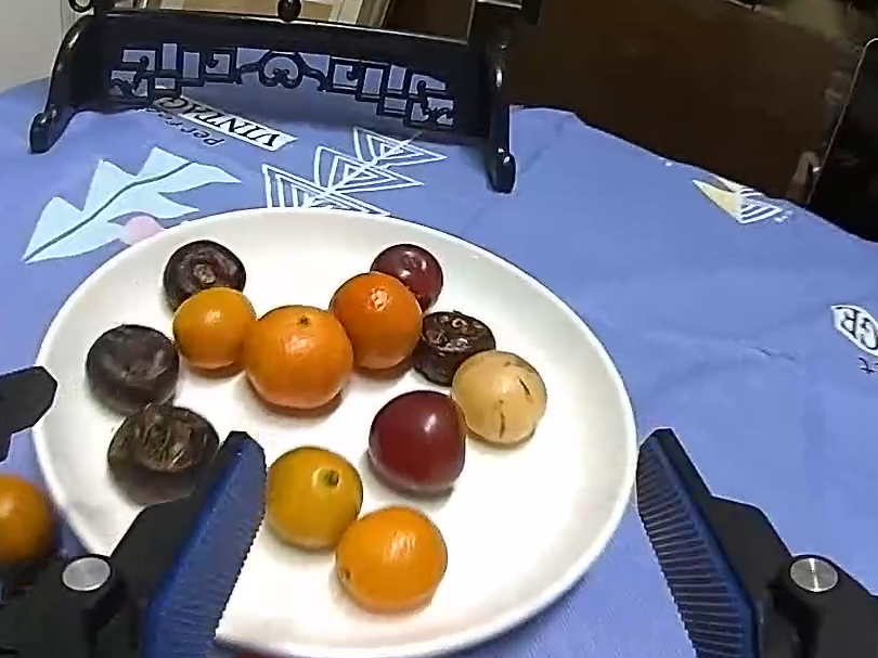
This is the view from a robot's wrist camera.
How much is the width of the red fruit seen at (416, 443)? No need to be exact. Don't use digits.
four centimetres
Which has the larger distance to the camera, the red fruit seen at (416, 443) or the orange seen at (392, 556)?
the red fruit
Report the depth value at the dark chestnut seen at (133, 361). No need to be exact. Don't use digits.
twenty-five centimetres
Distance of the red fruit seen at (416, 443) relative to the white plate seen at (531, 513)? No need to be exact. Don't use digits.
six centimetres
